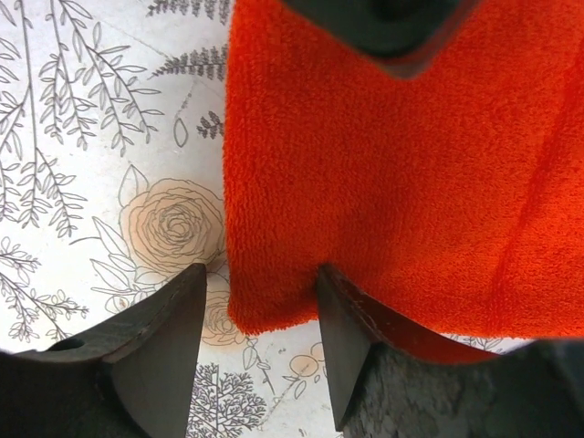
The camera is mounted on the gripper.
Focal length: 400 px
lateral gap from the fingertips to the orange-red towel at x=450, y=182:
6.2 cm right.
the orange-red towel distance from viewpoint:
12.7 cm.
